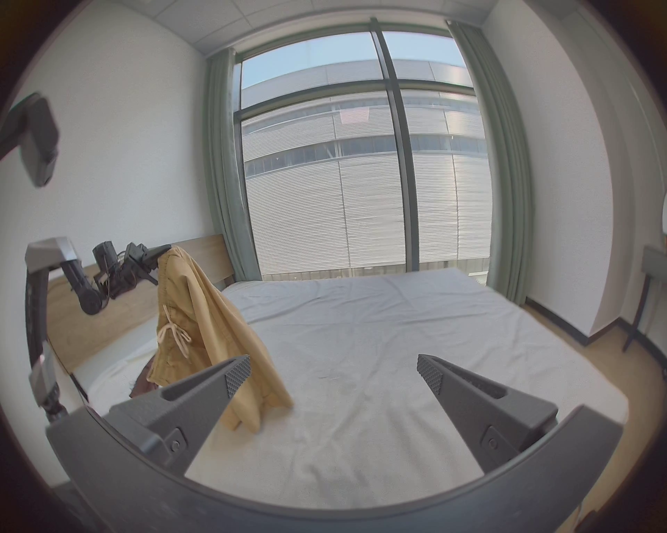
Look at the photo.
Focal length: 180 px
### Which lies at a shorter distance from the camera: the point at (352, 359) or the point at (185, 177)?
the point at (352, 359)

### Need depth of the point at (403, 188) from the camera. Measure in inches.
51.8 in

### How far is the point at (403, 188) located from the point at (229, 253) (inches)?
63.5 in

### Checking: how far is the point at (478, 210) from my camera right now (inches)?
47.1 in

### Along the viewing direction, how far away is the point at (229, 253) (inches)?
59.6 in

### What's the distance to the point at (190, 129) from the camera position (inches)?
42.5 in

